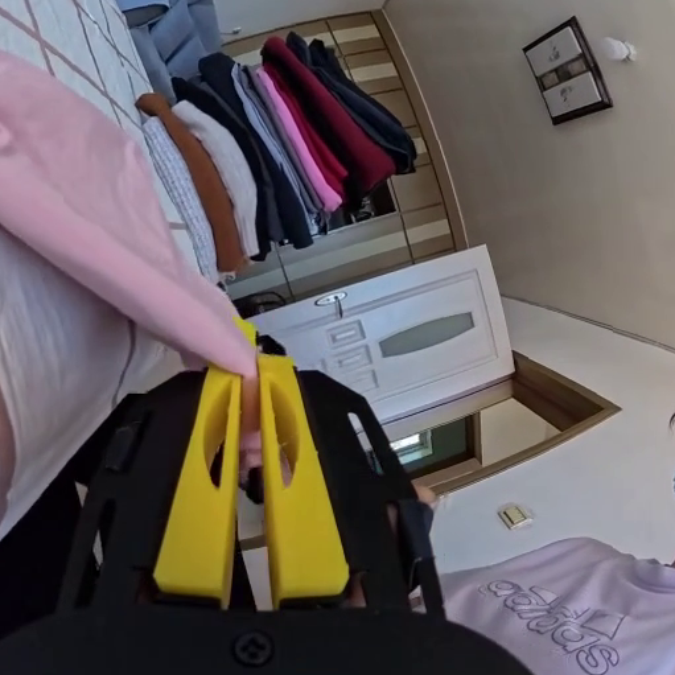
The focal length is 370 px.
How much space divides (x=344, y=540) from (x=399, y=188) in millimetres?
3975

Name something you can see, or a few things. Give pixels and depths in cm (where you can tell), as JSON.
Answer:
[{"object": "lilac t-shirt", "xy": [655, 669]}, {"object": "white door", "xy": [391, 338], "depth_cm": 230.5}, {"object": "light pink short sleeve", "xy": [61, 193]}]

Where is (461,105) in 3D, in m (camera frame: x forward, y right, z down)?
(3.078, 1.263, -2.125)

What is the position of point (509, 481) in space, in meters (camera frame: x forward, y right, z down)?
(1.477, 0.767, 0.588)

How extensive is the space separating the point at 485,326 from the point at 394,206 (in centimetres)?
185.1

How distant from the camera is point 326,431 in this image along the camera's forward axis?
0.094 meters

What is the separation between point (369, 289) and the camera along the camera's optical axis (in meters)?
2.246

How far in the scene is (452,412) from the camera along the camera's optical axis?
247.1cm

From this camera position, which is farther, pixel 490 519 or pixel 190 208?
pixel 490 519

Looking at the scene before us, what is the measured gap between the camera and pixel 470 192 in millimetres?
3567

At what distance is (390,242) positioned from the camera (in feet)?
12.357

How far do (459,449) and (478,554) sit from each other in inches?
101.73

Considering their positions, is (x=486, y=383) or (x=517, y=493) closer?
(x=517, y=493)

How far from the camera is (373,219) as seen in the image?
369.6cm

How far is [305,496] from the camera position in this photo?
0.076m

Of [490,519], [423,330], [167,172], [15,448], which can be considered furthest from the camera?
[423,330]

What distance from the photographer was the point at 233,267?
0.598 m

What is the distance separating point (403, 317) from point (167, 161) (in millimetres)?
1907
